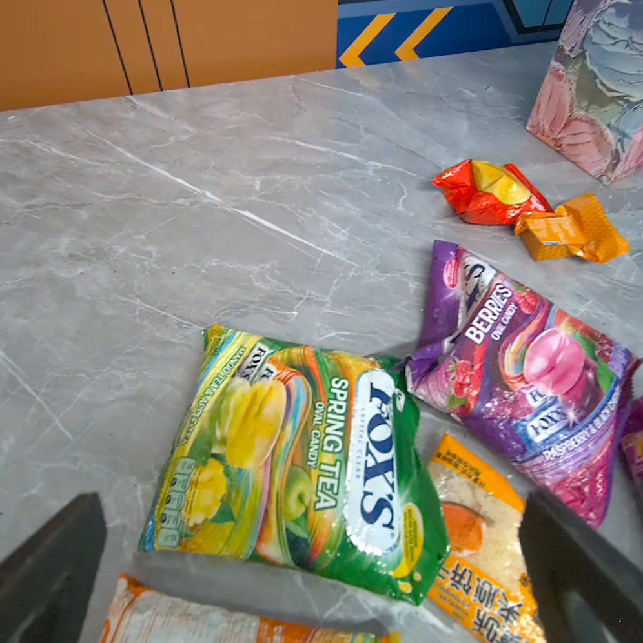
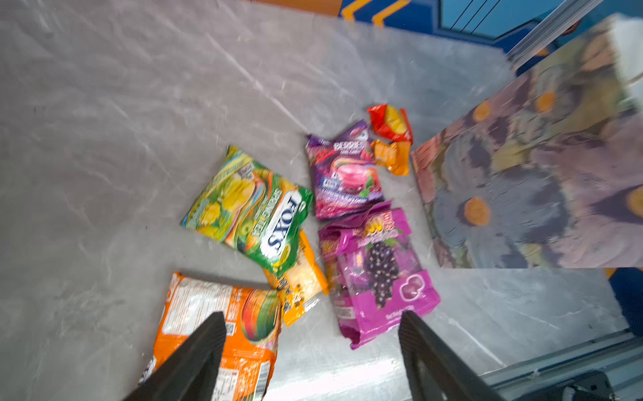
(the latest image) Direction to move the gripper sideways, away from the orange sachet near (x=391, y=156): left.
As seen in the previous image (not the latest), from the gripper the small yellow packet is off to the right.
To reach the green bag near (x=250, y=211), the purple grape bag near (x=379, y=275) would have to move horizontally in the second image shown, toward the left.
